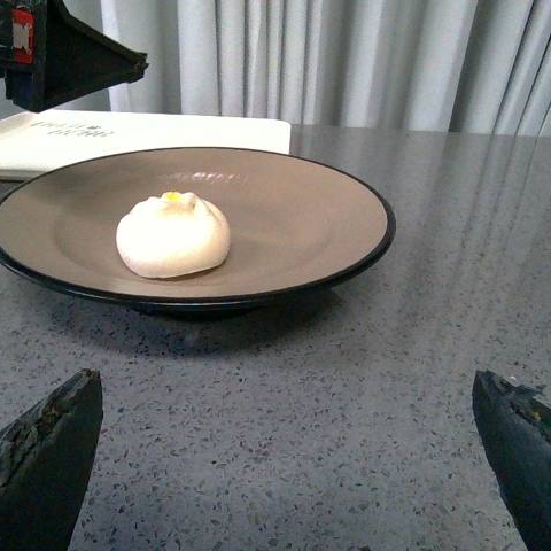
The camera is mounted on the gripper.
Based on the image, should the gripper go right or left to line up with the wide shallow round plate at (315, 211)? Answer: Right
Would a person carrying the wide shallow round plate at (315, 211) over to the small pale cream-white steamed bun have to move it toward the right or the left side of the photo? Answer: Left
